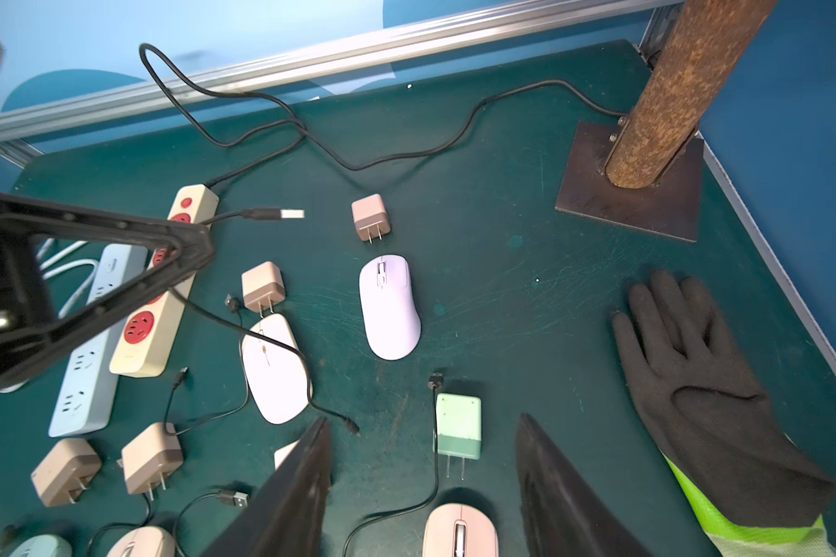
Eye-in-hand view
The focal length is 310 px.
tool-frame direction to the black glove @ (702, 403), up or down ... down
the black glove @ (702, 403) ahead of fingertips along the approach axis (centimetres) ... 12.9
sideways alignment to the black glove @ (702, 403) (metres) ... 0.243 to the right
